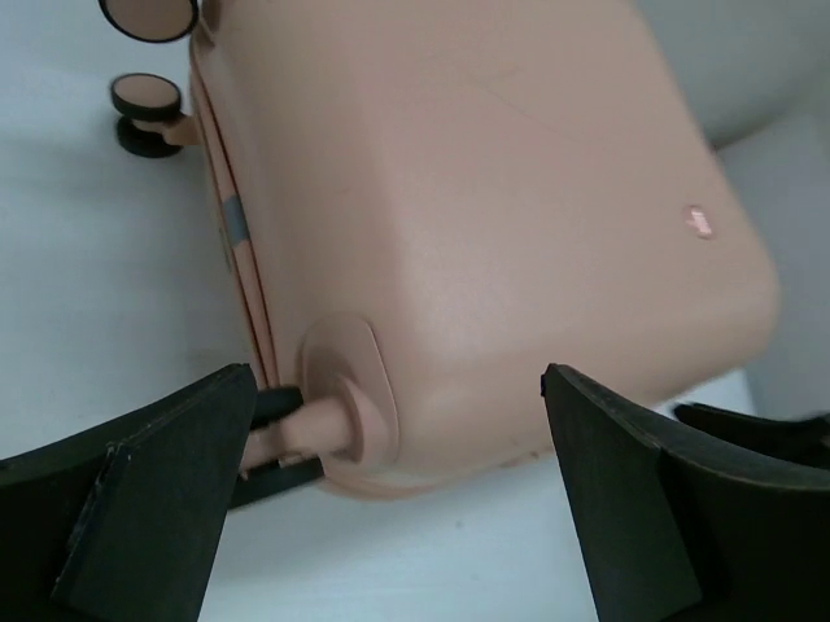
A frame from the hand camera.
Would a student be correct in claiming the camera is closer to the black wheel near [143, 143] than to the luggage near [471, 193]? no
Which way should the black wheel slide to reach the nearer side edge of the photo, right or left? left
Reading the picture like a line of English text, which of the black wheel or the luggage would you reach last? the luggage
